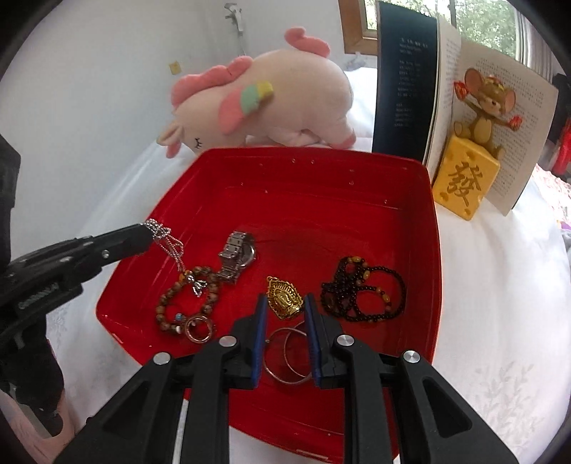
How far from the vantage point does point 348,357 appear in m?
0.070

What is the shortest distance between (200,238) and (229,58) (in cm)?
168.2

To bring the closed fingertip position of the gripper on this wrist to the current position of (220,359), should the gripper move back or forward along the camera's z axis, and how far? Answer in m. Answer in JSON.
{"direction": "back", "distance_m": 0.063}

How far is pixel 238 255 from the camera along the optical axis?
0.658 feet

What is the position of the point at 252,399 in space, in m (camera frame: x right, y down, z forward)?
(-0.026, 0.125, 0.142)

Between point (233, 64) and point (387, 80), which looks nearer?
point (387, 80)

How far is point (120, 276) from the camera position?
16.5 centimetres

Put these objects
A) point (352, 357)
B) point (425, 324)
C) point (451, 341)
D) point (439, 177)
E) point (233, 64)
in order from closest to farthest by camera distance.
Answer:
point (352, 357) → point (425, 324) → point (451, 341) → point (439, 177) → point (233, 64)

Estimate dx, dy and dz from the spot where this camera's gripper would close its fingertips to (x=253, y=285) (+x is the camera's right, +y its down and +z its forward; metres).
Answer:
(-0.030, 0.003, 0.072)

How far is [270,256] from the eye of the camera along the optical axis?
217mm

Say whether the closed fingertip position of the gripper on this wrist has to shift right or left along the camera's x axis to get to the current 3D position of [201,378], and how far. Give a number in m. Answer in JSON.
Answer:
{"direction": "left", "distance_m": 0.028}

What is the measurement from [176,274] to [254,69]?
283mm

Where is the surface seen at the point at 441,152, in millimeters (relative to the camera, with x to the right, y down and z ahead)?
(172, -100, 180)

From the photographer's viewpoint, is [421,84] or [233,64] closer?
[421,84]

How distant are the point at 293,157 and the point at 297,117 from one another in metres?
0.093

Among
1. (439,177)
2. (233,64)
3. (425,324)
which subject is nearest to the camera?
(425,324)

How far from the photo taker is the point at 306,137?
30.6 centimetres

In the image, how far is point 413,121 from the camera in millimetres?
176

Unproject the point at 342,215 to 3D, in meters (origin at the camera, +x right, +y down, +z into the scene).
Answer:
(0.062, -0.030, 0.229)

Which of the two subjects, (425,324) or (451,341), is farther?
(451,341)

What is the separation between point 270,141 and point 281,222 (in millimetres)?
173

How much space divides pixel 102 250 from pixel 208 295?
4.48 inches

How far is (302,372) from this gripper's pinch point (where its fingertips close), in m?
0.067

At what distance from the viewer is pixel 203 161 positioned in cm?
24.3

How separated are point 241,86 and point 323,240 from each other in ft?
0.743

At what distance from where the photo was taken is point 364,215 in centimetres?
22.3

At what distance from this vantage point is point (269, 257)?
0.714 feet
